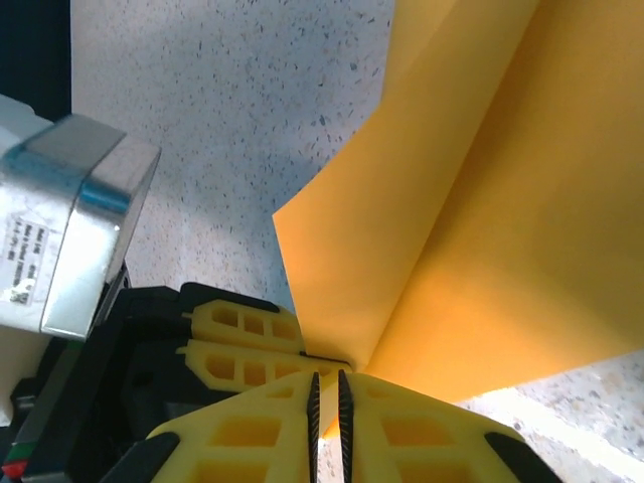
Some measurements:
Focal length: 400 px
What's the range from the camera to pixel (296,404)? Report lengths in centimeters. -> ~7.3 centimeters
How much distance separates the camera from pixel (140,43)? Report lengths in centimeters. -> ~33.7 centimeters
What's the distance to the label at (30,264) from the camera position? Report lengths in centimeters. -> ~8.4 centimeters
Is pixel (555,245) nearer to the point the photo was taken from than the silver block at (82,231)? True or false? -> False
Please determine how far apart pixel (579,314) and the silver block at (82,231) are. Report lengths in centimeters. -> ~12.5 centimeters
